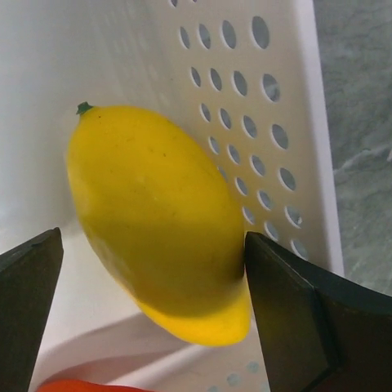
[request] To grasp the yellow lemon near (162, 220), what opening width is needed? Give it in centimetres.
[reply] Roughly 5.4 cm
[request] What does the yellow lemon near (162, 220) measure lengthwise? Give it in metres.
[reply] Roughly 0.111 m
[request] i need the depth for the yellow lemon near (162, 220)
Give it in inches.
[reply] Roughly 4.6 in
